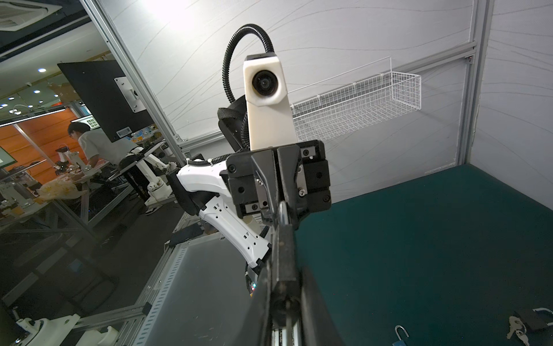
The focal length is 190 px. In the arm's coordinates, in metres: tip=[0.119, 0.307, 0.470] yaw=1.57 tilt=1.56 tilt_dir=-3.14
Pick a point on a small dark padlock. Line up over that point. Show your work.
Small dark padlock: pixel (284, 260)
Where the gripper would land: (284, 278)
Gap right in the picture ≈ 0.005 m
Gap up in the picture ≈ -0.005 m, ignoring height (the point only appears above the landing spot because of the viewpoint)
Picture right, in the arm's axes = (cos(yaw), sin(yaw)) = (cos(1.57), sin(1.57)) = (0.001, 1.000)
Picture up, in the arm's axes = (-sin(yaw), cos(yaw)) = (-1.000, 0.001)
Move = gap right * picture right + gap up * picture up = 0.005 * (0.001, 1.000) + (-0.005) * (-1.000, 0.001) = (0.005, 0.005) m
New position = tip + move = (0.119, 0.307) + (0.005, 0.005) = (0.124, 0.312) m
Distance to move = sqrt(0.005^2 + 0.005^2) = 0.007 m
Lined up before moving (within 0.02 m)? 0.007 < 0.02, so yes
